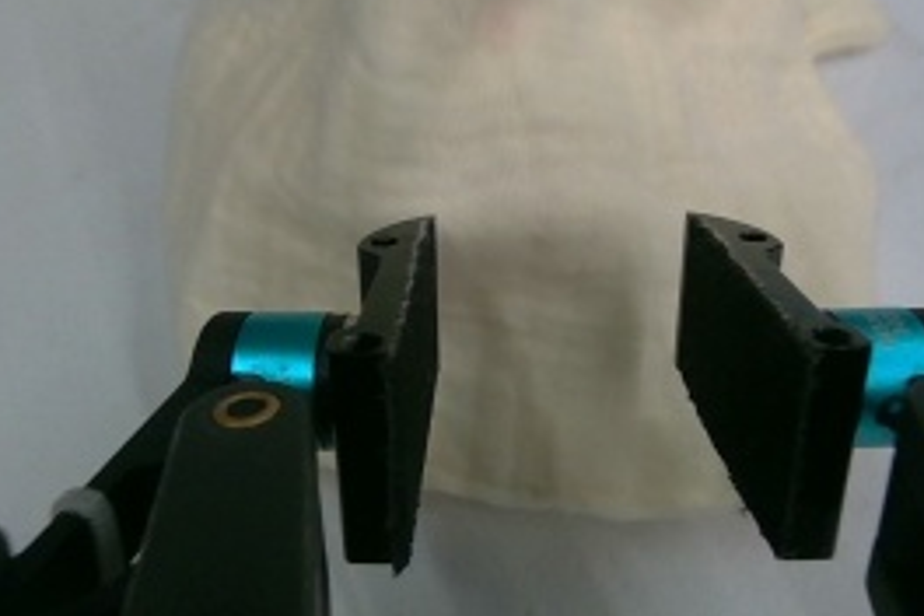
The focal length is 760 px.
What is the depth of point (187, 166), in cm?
15.9
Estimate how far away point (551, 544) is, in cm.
12.2
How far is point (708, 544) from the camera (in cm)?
12.1
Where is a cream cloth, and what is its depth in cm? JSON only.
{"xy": [603, 57], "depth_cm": 16.1}
